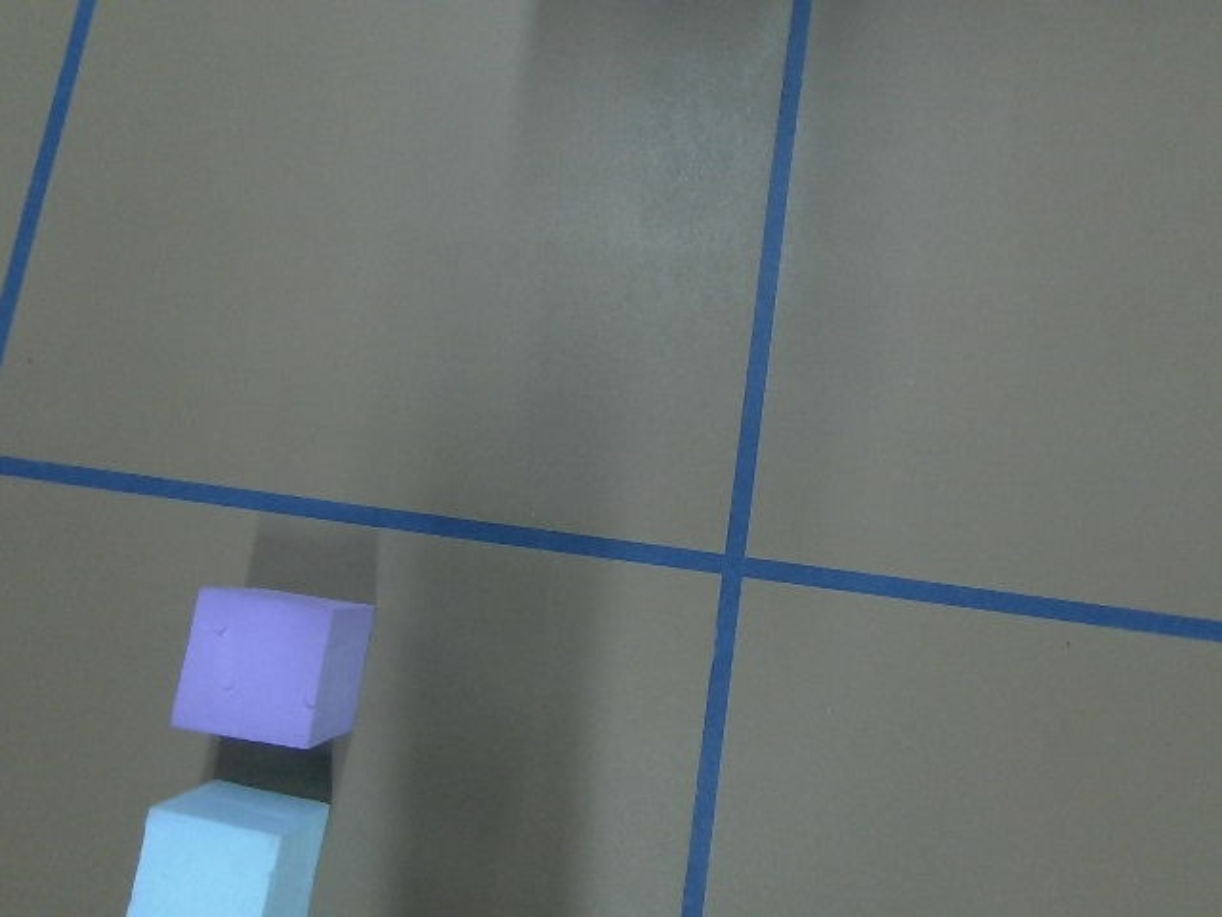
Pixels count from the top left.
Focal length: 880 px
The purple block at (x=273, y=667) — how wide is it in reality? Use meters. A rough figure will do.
0.08 metres
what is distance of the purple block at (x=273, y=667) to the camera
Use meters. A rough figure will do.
0.38 metres
